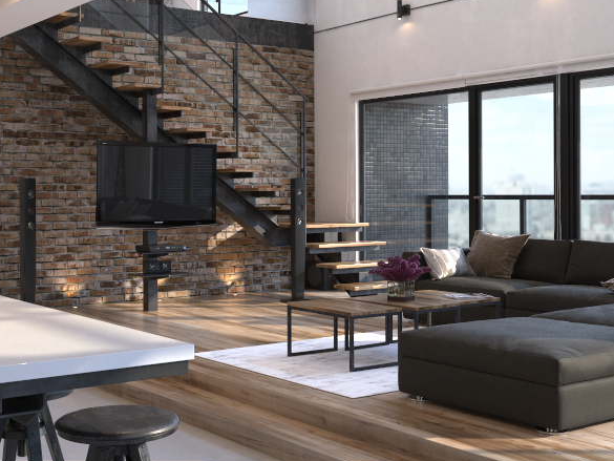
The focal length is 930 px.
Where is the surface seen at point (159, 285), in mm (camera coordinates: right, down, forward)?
(-1489, 548, 9311)

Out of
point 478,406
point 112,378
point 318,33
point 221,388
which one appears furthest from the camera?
point 318,33

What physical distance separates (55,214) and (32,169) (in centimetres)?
48

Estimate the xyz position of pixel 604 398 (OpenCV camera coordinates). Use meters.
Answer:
(1.33, 0.75, 4.29)

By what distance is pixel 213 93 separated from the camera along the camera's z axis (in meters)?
8.51

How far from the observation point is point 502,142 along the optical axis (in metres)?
8.49

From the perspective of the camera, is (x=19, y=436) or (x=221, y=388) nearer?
(x=19, y=436)

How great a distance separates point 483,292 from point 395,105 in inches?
122

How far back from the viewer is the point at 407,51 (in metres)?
9.28

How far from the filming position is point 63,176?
8640 millimetres

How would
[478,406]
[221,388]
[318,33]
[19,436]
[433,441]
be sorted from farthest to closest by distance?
[318,33]
[221,388]
[478,406]
[433,441]
[19,436]

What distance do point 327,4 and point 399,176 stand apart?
7.18ft

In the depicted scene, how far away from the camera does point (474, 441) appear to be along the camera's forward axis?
4.04 m

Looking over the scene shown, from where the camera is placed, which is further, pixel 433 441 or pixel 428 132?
pixel 428 132

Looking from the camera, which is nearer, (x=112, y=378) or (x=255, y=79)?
(x=112, y=378)

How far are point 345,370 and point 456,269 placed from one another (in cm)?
225

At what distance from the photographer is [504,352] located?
4.32 m

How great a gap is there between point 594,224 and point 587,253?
71cm

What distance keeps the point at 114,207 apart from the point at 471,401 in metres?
4.36

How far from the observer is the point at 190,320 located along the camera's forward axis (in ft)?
25.4

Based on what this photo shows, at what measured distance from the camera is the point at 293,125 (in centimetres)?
906

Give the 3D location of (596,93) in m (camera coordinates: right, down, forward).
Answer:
(2.36, -1.12, 7.71)

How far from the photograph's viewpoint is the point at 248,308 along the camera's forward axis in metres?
8.60
